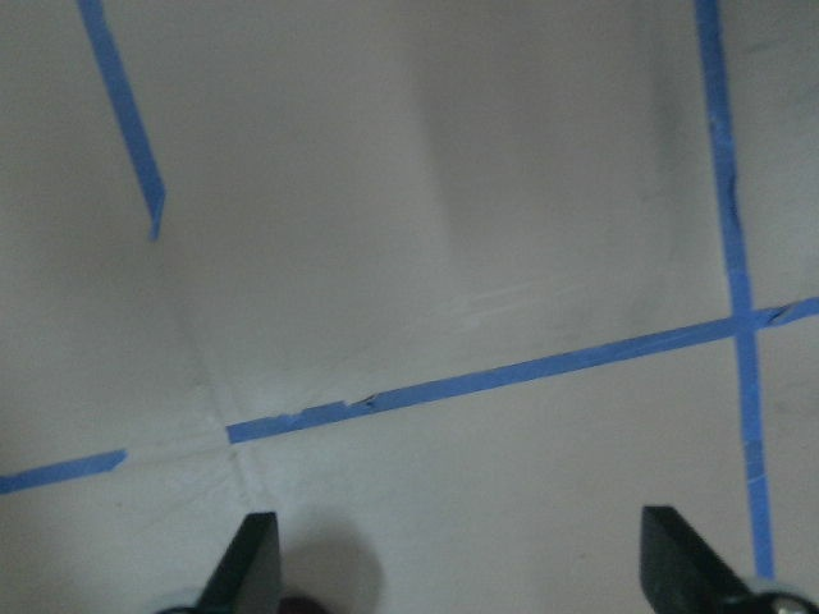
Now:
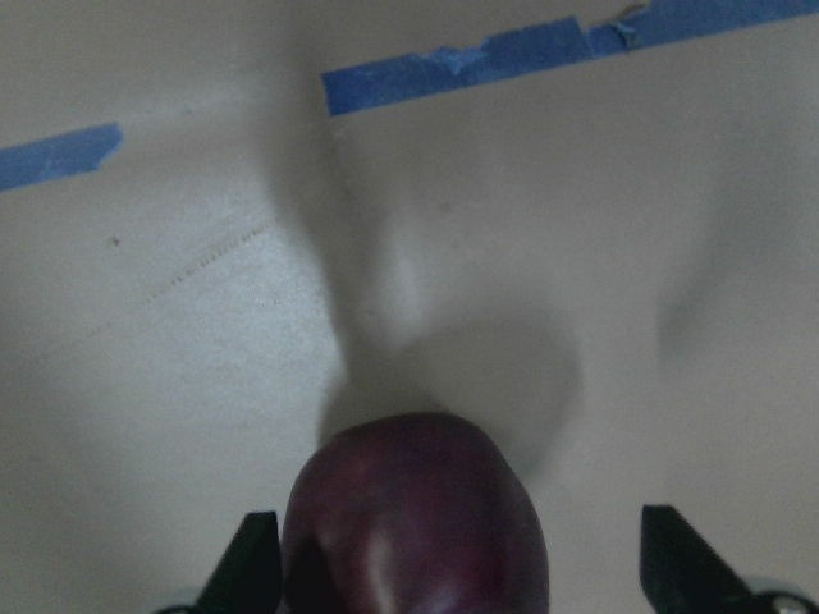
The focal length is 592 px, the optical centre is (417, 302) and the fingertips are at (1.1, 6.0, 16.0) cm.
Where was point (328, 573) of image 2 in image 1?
out of view
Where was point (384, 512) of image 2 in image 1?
out of view
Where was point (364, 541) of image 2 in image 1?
out of view
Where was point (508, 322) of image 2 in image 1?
[335, 542]
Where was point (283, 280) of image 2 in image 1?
[209, 522]
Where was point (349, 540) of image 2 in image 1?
out of view
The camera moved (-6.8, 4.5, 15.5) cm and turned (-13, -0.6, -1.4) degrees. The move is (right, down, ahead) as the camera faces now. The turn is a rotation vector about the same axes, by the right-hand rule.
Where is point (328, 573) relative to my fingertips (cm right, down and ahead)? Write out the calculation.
Match in image 1: out of view, so can't triangulate
Depth ≈ 14.3 cm
Right of the camera = (x - centre x) × depth / focal length = (328 - 417) × 14.3 / 592 = -2.1 cm
Down from the camera = (y - centre y) × depth / focal length = (573 - 302) × 14.3 / 592 = 6.5 cm
From the fingertips = (right, down, depth) - fingertips = (-2.1, 6.5, 14.3) - (1.1, 6.0, 16.0) = (-3.2, 0.5, -1.7) cm
Would closing now pinch that exact spot? maybe
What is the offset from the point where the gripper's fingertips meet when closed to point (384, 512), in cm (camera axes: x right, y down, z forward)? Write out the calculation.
Match in image 1: out of view, so can't triangulate
Depth ≈ 14.4 cm
Right of the camera = (x - centre x) × depth / focal length = (384 - 417) × 14.4 / 592 = -0.8 cm
Down from the camera = (y - centre y) × depth / focal length = (512 - 302) × 14.4 / 592 = 5.1 cm
From the fingertips = (right, down, depth) - fingertips = (-0.8, 5.1, 14.4) - (1.1, 6.0, 16.0) = (-1.9, -0.9, -1.6) cm
Would closing now pinch that exact spot? maybe
